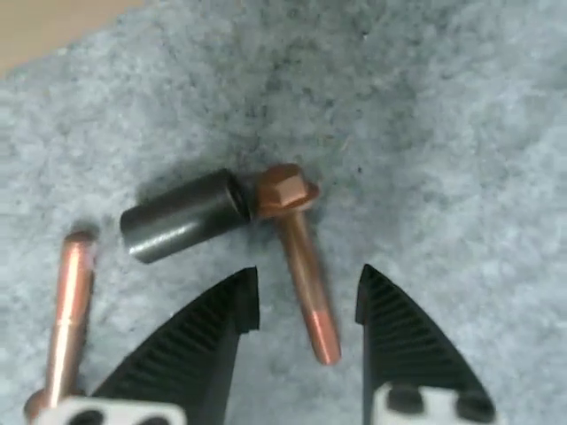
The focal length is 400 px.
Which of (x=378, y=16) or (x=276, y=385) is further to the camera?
(x=276, y=385)

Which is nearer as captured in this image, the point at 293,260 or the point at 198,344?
the point at 198,344

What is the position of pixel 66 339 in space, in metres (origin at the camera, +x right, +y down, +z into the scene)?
(-0.073, 0.046, 0.142)

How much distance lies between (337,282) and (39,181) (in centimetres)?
10.6

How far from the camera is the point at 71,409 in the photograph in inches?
2.73

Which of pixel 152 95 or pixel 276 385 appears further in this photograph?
pixel 276 385

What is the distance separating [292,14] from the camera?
0.113m

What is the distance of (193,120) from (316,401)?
12.4 centimetres

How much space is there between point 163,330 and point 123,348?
0.070 metres

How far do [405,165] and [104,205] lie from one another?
0.099 metres

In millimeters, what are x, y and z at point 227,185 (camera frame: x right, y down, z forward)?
(-14, -7, 116)

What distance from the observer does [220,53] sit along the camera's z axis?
116 mm

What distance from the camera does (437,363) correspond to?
0.084 meters

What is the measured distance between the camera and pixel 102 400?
73mm

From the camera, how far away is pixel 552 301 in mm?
149

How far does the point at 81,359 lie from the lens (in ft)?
0.506

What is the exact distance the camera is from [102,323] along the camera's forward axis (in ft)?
0.499

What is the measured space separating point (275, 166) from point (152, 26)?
0.173 feet

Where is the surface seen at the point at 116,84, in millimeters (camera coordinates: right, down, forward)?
(-47, -36, 119)

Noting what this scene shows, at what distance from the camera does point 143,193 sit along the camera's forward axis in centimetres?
13.2

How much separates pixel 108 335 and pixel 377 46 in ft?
0.453
